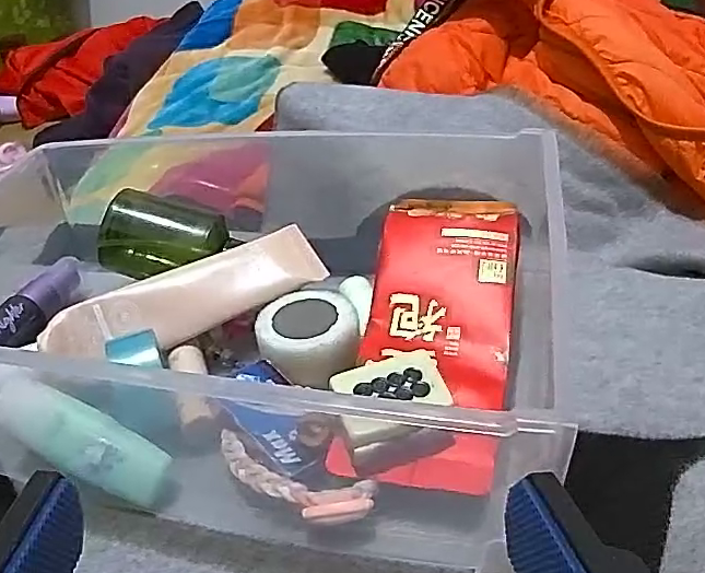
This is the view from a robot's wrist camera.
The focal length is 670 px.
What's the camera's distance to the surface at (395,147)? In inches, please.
11.1 inches

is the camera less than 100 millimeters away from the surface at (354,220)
No

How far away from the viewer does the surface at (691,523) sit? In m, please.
0.191 meters

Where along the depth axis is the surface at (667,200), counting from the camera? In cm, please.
42.8 centimeters

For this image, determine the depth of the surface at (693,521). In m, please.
0.191 meters

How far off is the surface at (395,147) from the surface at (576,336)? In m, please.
0.110 meters

